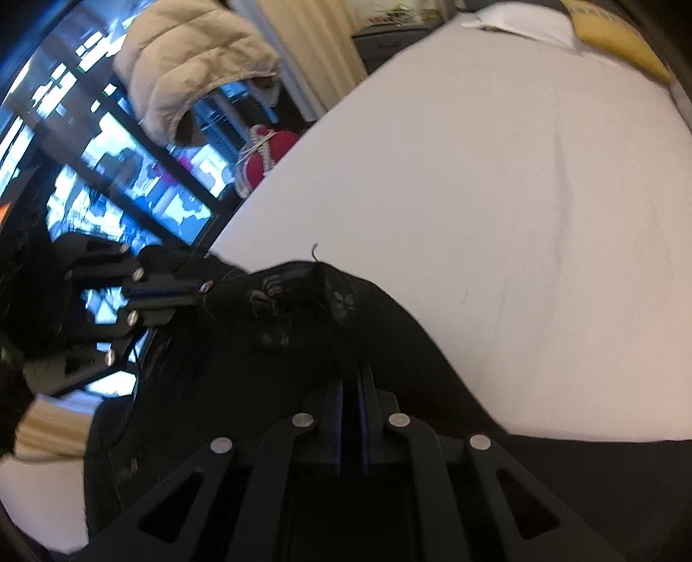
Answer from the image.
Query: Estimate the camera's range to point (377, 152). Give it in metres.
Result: 0.293
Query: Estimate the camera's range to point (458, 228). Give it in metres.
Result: 0.204
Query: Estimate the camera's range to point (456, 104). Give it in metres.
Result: 0.294
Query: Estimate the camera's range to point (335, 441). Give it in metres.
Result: 0.073
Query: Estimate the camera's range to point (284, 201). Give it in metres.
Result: 0.303
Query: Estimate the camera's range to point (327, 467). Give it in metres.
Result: 0.064
